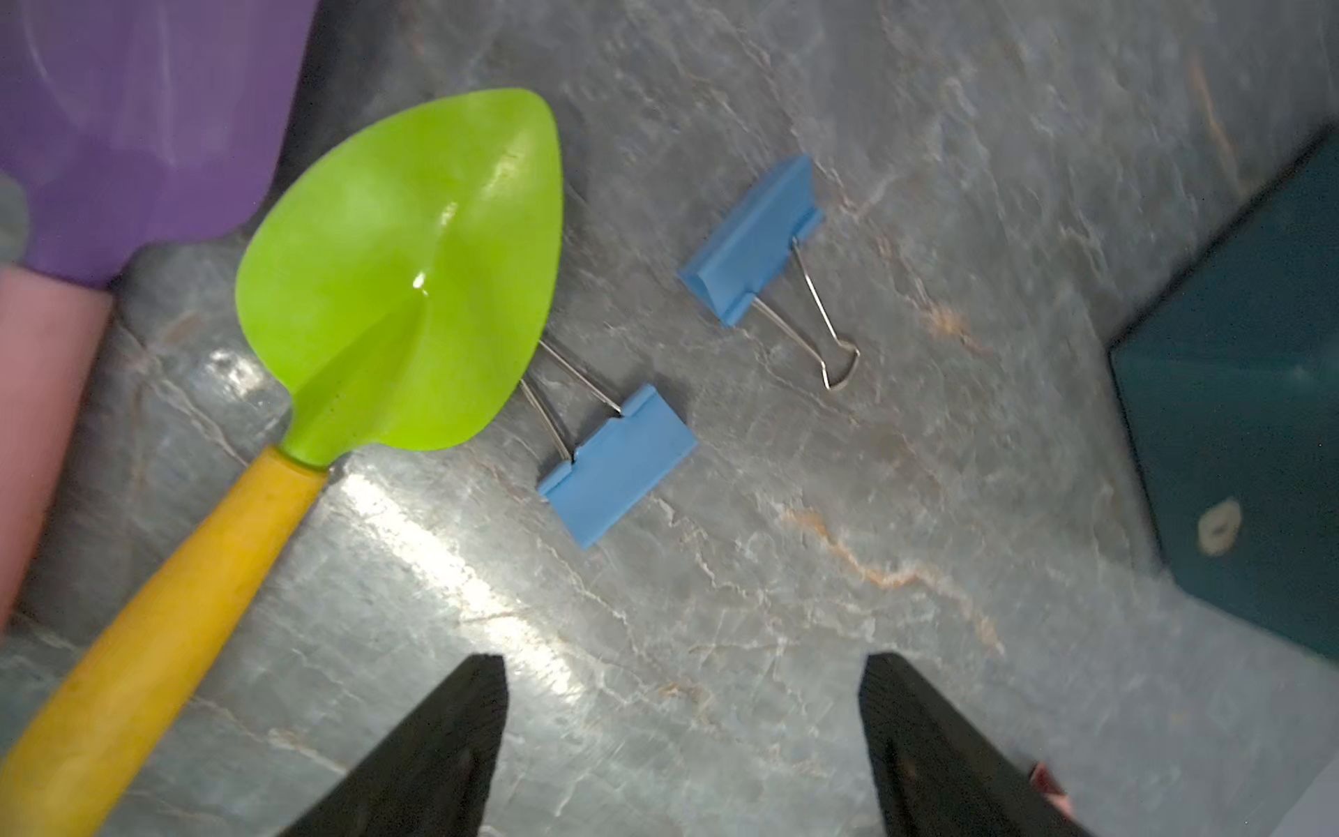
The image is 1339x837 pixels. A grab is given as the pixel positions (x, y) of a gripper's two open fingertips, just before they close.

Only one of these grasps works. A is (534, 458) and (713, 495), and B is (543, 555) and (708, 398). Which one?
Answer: B

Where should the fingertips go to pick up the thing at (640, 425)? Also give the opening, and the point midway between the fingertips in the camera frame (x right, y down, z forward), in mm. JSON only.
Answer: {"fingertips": [[541, 563], [697, 361]], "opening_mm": 86, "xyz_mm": [-19, 16, 165]}

